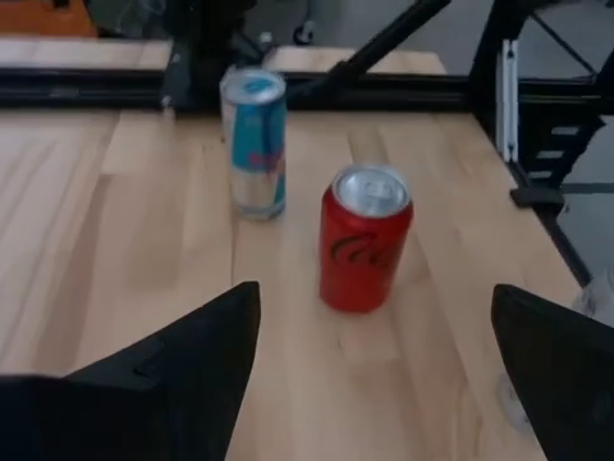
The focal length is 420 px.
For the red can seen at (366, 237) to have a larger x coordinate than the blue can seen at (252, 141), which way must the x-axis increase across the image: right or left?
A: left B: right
B
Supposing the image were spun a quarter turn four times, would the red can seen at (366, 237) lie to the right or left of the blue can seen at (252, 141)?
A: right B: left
A
